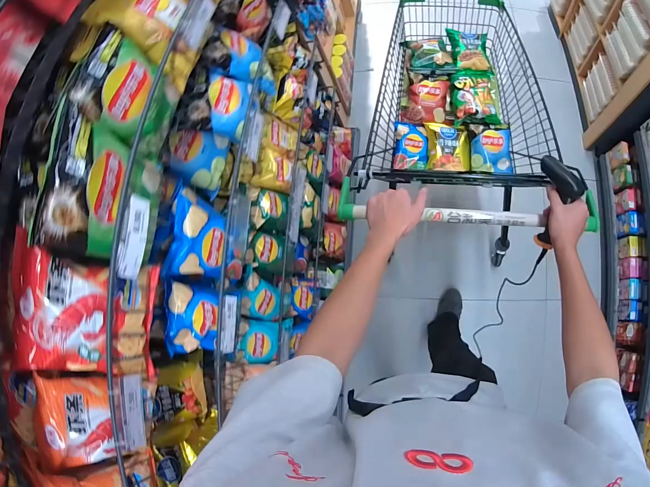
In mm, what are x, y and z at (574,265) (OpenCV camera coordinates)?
(398, 36, 444)

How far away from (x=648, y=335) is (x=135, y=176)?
1656mm

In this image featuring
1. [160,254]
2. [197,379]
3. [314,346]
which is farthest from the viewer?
[197,379]

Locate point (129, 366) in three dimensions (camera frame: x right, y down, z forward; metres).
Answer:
(-0.257, 0.154, 0.369)

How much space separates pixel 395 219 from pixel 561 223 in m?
0.293

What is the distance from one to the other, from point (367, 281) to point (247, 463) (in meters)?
0.328

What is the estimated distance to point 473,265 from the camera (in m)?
1.467

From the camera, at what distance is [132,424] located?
34.2cm

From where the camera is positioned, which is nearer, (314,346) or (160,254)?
(314,346)

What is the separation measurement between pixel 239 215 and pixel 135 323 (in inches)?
11.92

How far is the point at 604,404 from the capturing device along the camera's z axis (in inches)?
9.97

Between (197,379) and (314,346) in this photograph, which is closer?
(314,346)

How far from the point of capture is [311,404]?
0.326 m

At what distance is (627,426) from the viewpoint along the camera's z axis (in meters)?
0.221

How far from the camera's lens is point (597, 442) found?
0.220 meters

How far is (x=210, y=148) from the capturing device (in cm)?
68.1

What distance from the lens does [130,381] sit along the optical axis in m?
0.352

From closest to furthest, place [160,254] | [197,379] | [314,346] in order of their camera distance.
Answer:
1. [314,346]
2. [160,254]
3. [197,379]

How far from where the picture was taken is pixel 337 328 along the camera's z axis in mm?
453

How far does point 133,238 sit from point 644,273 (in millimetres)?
1763

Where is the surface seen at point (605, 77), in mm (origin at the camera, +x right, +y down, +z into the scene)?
(1298, -814, 1078)

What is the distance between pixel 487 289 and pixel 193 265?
1.345m
